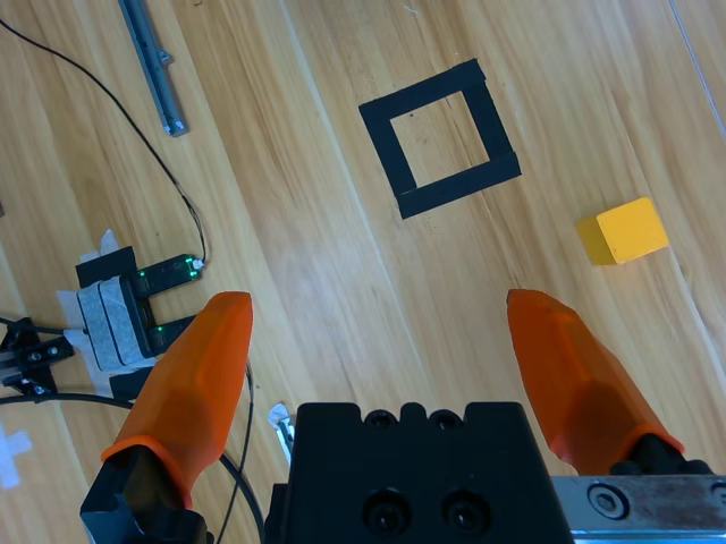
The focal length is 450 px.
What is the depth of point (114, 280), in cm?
37.1
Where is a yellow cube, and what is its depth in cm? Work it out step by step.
Pixel: (626, 232)
Opposite edges: (613, 209), (632, 259)
Span in the image = sqrt((632 - 613)^2 + (259 - 209)^2) = 53 px
Actual span ≈ 3.8 cm
Distance from the camera = focal length * actual span / span in the image = 450 * 3.8 / 53 = 32.3 cm
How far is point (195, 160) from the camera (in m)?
0.381
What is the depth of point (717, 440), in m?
0.346
